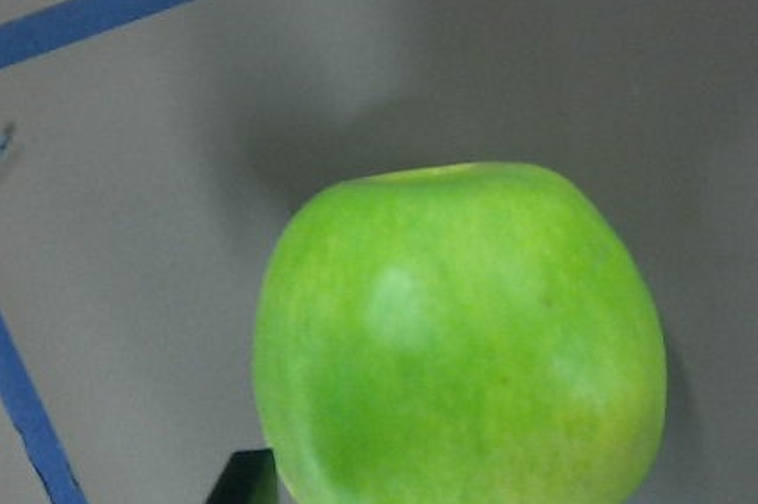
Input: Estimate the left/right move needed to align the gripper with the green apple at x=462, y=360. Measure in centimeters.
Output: 1.2 centimeters left
